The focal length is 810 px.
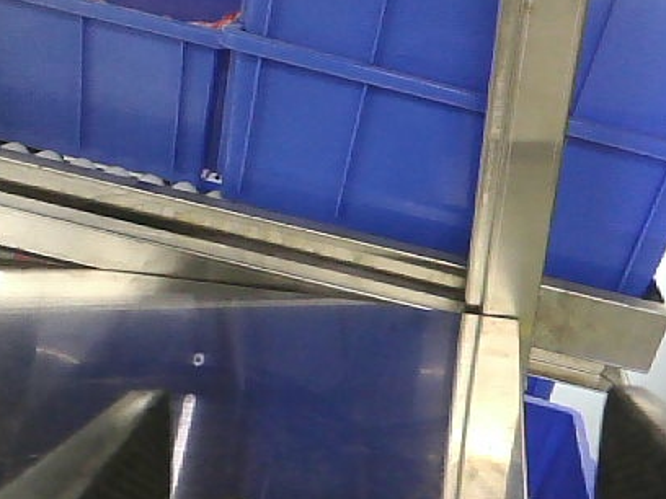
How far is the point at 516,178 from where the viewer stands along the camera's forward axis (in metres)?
0.656

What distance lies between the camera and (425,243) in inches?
31.59

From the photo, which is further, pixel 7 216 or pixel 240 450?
pixel 7 216

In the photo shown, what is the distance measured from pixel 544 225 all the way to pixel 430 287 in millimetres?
140

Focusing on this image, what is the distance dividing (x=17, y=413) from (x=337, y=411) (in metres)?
0.215

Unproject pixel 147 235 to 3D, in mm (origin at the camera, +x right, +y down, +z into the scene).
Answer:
(-170, -13, 758)

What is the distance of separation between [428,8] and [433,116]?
96 millimetres

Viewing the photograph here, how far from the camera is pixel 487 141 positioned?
65.2 centimetres

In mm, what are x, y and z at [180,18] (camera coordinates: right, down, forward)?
(-198, -302, 1067)

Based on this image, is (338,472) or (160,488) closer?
(160,488)

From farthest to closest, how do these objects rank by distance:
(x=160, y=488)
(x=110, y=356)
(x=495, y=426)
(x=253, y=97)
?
(x=253, y=97) > (x=110, y=356) > (x=495, y=426) > (x=160, y=488)

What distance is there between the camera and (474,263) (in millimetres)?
700

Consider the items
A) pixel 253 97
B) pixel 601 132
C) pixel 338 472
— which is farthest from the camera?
pixel 253 97

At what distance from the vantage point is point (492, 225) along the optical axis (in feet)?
2.225

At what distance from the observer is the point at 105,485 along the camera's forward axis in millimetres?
94

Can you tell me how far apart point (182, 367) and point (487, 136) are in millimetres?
304

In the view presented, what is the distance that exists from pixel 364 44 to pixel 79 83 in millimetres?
304

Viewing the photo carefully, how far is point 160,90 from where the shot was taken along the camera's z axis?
823mm

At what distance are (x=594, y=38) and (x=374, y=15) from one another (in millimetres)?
195

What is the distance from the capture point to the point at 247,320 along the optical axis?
68.9 cm

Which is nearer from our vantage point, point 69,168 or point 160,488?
point 160,488

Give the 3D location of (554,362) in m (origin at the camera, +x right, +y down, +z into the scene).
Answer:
(0.222, 0.114, 0.795)

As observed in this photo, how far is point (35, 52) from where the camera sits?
0.828 m
